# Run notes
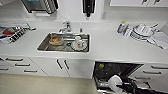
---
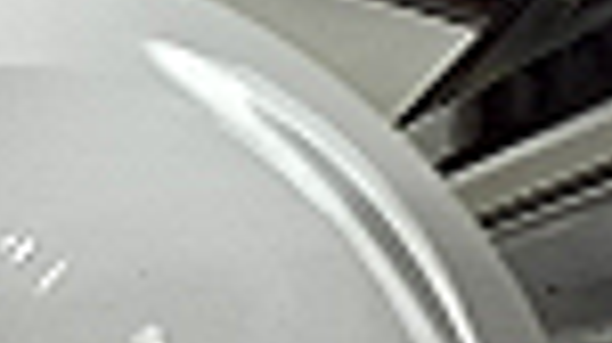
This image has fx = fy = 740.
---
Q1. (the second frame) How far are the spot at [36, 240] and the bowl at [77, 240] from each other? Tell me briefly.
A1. About 0.5 in apart.

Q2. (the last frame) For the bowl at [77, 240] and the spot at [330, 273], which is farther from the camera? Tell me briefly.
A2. The bowl at [77, 240] is more distant.

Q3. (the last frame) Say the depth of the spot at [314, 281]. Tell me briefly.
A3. Somewhere near 7.7 in.

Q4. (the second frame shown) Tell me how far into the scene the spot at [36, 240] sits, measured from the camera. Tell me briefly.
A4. It's 9.0 in away.

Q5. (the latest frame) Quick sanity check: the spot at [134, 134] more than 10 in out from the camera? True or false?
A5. False.

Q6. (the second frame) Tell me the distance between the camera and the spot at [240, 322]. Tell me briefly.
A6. Estimated at 8.3 in.

